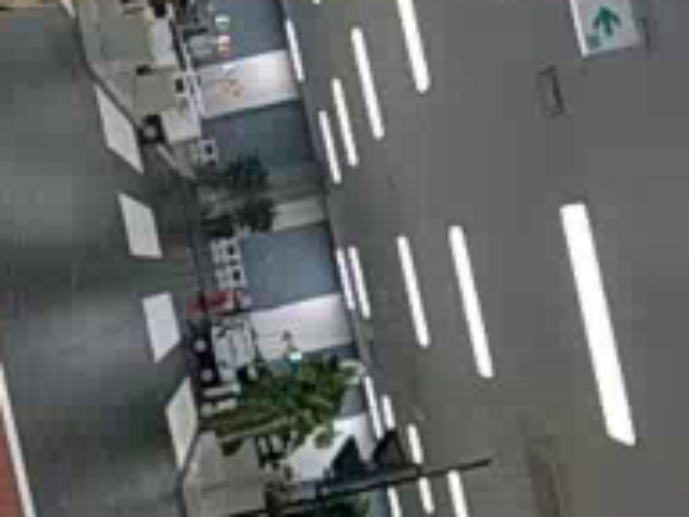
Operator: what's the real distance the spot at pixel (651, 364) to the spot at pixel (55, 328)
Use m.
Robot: 2.9 m.
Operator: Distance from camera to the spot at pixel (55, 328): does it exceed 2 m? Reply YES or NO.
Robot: YES.
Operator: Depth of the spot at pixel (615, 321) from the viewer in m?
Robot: 4.0 m.
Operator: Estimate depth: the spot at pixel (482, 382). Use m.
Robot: 6.9 m.
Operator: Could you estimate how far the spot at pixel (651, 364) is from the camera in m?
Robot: 3.7 m.
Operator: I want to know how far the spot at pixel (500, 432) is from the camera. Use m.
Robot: 6.6 m.
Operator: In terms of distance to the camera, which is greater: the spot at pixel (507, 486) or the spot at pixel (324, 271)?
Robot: The spot at pixel (324, 271).
